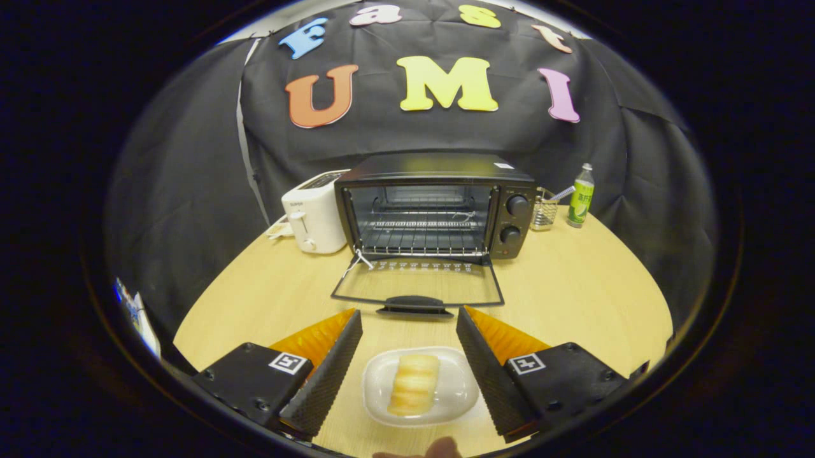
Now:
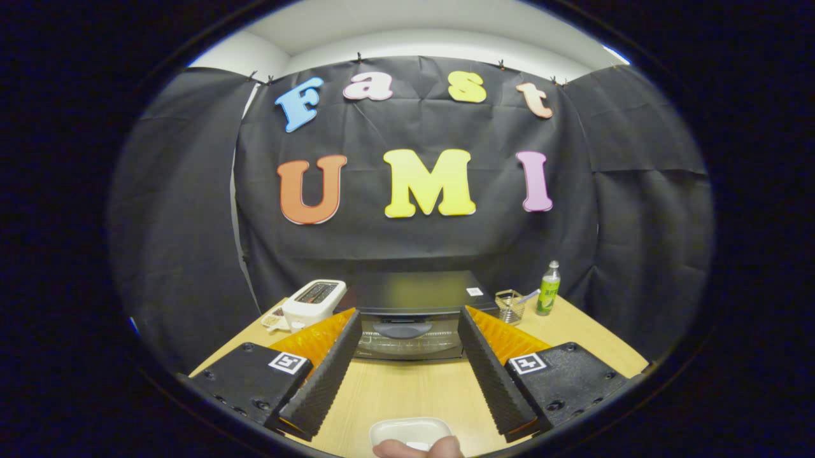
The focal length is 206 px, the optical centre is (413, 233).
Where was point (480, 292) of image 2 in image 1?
[510, 167]
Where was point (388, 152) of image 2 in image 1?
[401, 58]
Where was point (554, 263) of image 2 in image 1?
[587, 165]
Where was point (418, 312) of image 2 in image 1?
[438, 175]
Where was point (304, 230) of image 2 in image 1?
[314, 133]
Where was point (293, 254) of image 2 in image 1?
[304, 158]
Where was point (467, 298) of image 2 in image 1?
[495, 170]
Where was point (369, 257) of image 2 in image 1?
[385, 151]
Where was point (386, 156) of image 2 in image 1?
[399, 61]
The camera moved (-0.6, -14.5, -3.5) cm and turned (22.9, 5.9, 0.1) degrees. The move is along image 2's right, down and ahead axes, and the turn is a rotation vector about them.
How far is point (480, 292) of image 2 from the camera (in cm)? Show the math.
In image 1: (510, 167)
Lens distortion: too large to triangulate
Depth ≈ 41.8 cm
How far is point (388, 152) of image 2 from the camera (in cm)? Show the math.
In image 1: (401, 58)
Lens distortion: too large to triangulate
Depth ≈ 74.0 cm
